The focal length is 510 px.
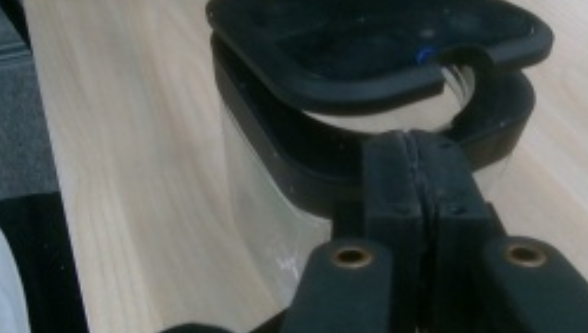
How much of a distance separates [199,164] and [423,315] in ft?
0.514

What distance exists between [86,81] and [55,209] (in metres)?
0.086

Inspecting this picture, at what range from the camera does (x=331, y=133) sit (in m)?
0.116

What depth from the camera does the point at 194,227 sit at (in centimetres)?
20.3

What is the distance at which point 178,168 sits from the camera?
0.724 ft

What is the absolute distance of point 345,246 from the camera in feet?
0.236

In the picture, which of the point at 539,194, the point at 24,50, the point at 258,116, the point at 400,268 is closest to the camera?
the point at 400,268

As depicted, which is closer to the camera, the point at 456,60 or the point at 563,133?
the point at 456,60

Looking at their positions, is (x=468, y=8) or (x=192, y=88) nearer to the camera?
(x=468, y=8)

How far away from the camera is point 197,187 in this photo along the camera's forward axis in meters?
0.215

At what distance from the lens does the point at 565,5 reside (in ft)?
1.033

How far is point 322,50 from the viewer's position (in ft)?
0.411

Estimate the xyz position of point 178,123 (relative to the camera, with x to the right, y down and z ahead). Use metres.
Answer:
(-0.051, -0.019, 0.237)

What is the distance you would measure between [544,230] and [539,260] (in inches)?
6.13

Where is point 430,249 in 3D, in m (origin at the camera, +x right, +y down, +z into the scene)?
(0.021, 0.012, 0.076)

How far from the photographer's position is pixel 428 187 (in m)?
0.081

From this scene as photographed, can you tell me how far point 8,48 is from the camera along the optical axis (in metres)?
1.227

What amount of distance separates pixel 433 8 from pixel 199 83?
0.142m

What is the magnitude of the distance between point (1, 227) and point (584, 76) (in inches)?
12.78

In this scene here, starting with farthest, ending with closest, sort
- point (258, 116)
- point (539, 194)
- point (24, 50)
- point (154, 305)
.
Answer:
point (24, 50)
point (539, 194)
point (154, 305)
point (258, 116)

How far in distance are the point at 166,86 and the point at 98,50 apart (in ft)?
0.148

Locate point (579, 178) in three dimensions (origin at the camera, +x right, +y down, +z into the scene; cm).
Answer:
(13.0, 0.6, 22.0)

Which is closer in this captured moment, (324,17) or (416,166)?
(416,166)
